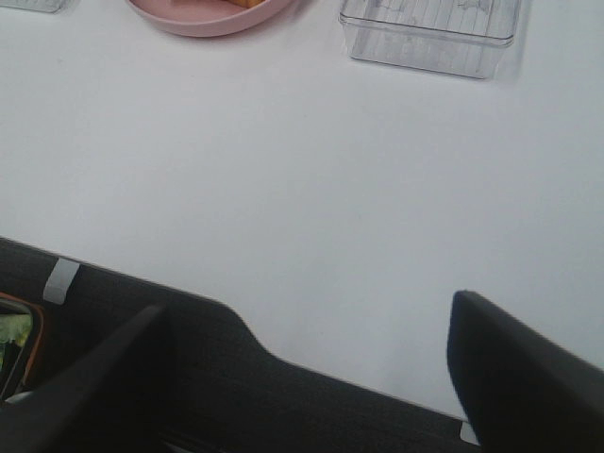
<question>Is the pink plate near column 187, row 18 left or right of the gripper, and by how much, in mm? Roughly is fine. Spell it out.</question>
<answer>One hundred four millimetres to the left</answer>
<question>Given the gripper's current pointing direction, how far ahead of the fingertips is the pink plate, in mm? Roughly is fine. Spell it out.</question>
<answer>Three hundred eighty-eight millimetres</answer>
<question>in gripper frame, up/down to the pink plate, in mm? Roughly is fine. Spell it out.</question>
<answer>Eighty-seven millimetres up</answer>
